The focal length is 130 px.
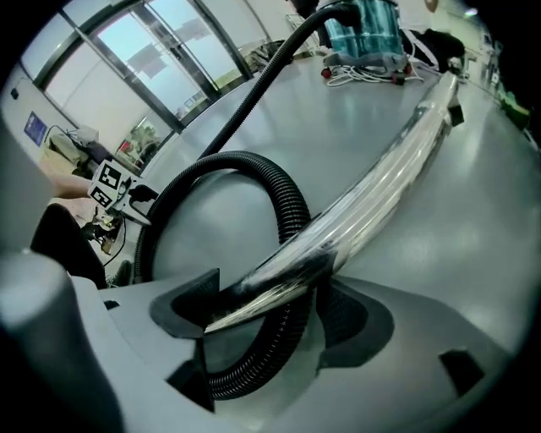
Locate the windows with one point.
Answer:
(144,60)

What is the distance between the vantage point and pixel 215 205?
0.838 ft

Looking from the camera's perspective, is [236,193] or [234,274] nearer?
[234,274]

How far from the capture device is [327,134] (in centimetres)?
21.6

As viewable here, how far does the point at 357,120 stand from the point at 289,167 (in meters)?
0.190

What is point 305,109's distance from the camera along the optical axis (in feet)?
0.979

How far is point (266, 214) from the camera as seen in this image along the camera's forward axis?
0.629 ft

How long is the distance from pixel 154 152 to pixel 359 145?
2644 mm

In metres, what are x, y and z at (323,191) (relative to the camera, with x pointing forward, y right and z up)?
(0.168, 0.079, 0.028)

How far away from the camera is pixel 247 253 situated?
17.7 centimetres

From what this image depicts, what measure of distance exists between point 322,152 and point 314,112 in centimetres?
17.2

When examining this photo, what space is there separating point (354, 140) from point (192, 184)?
16.13 inches

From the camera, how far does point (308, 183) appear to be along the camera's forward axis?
0.185 m

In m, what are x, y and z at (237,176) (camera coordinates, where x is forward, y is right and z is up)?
(0.266, -0.063, 0.077)

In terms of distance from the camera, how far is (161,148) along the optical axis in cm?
158.0

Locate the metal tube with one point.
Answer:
[381, 186]

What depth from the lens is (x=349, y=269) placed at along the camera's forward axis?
11.4 centimetres

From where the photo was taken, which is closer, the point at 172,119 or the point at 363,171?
the point at 363,171

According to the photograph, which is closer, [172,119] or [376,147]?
[376,147]
